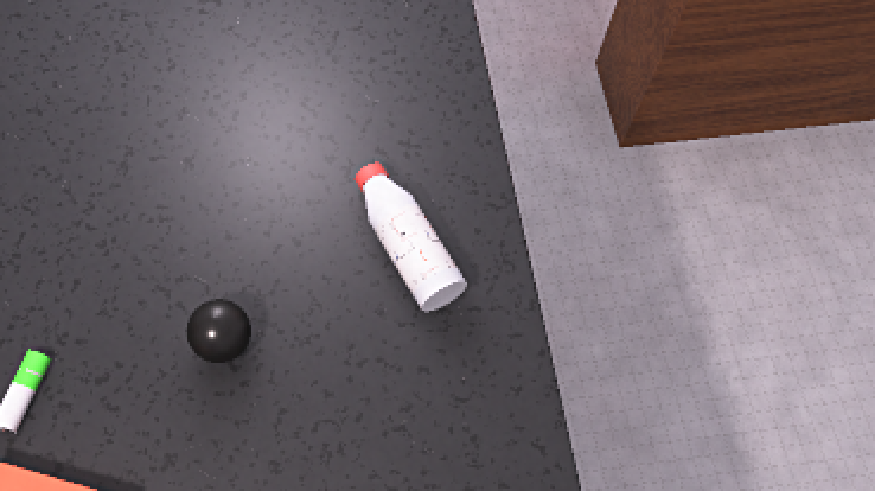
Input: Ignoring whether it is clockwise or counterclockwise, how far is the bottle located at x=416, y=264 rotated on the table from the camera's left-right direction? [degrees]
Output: 60
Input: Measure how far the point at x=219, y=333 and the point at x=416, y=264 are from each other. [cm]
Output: 18.3
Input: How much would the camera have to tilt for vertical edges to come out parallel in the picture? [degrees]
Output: 63
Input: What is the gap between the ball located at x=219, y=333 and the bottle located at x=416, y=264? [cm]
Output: 14.2
